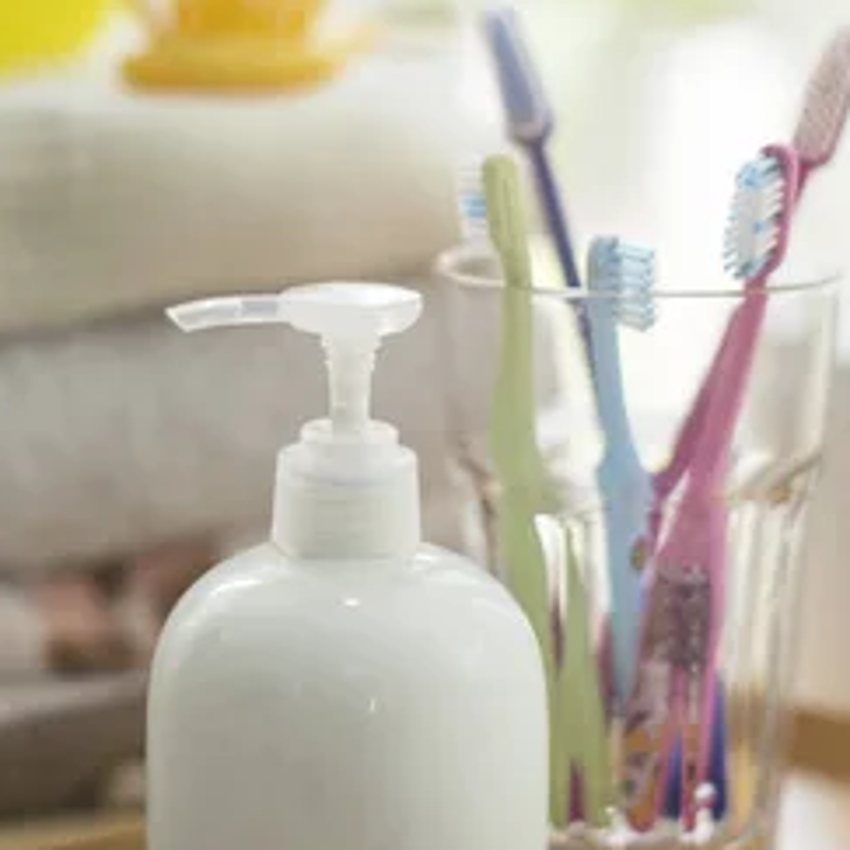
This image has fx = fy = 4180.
In this picture, how far from the camera is the clear drinking glass? Give it in millimetres.
~939 millimeters
What distance separates the pink toothbrush seen at 809,155 from the clear drinking glass seen at 585,585? Give it in millimetres.
~110 millimeters
camera to the green toothbrush seen at 533,505 distance pls
Give it in millimetres.
~948 millimeters
